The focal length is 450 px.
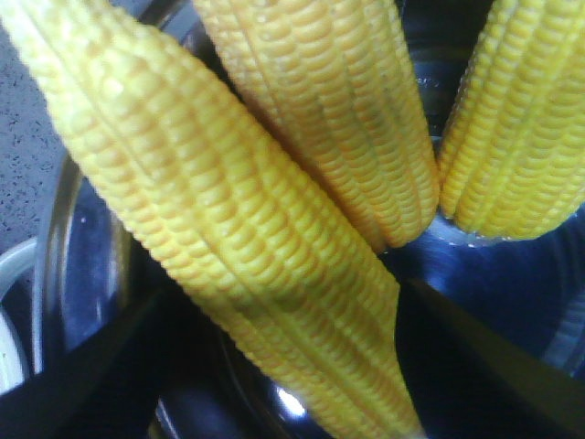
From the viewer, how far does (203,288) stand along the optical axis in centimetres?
11.3

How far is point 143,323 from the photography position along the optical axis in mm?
96

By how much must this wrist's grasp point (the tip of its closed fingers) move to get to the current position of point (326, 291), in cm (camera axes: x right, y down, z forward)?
(1.1, -0.5, 0.1)

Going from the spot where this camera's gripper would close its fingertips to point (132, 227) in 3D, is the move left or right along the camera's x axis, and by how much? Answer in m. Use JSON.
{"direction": "left", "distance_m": 0.037}

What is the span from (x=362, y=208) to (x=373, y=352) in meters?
0.044

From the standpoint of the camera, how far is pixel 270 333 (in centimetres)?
11.9

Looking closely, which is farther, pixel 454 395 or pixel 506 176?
pixel 506 176

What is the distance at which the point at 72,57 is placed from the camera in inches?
3.79

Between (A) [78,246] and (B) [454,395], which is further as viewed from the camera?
(A) [78,246]

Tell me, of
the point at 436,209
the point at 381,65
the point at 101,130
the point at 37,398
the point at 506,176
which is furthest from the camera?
the point at 436,209

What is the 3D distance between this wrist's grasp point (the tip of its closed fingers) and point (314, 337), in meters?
0.011

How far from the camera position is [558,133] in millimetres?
131

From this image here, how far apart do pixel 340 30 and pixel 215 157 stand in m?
0.043

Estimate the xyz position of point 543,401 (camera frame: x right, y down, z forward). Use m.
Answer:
(0.037, 0.029, 0.066)

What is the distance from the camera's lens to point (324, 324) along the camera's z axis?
0.122 meters

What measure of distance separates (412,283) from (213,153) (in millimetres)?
60

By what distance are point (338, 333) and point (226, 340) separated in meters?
0.056

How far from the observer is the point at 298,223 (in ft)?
0.383

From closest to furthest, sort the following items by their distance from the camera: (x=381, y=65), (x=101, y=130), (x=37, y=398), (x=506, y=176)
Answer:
(x=37, y=398) → (x=101, y=130) → (x=381, y=65) → (x=506, y=176)

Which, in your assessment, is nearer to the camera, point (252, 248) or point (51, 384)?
point (51, 384)

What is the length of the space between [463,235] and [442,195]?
0.036 m

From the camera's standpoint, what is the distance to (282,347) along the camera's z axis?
4.80 inches

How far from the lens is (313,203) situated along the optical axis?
0.122 meters

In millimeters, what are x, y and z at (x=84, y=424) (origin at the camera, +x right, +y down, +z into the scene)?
(-28, 32, 65)

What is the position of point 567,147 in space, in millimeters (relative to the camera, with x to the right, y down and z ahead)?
(83, -15, 134)

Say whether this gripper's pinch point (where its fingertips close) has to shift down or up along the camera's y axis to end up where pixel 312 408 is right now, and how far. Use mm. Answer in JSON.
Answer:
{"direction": "down", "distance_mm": 33}

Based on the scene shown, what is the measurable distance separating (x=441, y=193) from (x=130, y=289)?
0.115m
